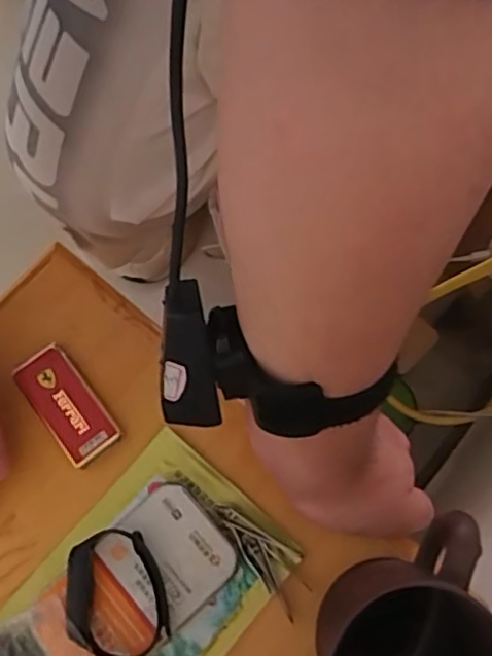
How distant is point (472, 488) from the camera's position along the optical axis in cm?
69.4

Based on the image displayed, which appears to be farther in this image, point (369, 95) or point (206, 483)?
point (206, 483)

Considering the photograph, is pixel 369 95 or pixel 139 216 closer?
pixel 369 95

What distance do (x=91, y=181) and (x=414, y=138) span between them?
33.6 cm

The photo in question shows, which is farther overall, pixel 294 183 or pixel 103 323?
pixel 103 323

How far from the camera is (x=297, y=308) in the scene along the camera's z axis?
0.790 ft

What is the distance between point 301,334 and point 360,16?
12.3 cm

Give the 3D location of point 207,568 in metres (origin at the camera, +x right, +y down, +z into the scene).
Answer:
(-0.021, 0.133, 0.358)

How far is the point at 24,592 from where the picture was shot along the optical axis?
38.0cm

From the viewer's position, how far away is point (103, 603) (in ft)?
1.17

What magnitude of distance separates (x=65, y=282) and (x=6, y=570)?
7.05 inches

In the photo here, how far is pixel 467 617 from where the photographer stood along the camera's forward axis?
262mm

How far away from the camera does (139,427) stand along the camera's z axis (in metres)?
0.40

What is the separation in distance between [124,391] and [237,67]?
249 mm

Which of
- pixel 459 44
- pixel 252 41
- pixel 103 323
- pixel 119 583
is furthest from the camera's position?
pixel 103 323

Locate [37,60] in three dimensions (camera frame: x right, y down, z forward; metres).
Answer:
(-0.146, -0.190, 0.448)

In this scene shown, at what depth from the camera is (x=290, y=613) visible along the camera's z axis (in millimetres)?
362

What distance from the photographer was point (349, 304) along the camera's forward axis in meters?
0.23

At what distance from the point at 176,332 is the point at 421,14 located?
0.578ft

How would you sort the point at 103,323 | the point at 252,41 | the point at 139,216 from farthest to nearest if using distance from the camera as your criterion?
the point at 139,216
the point at 103,323
the point at 252,41

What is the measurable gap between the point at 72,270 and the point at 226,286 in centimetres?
49.8

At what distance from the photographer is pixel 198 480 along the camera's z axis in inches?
15.24

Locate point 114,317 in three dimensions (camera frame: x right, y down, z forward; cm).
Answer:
(-8.5, -0.8, 42.0)
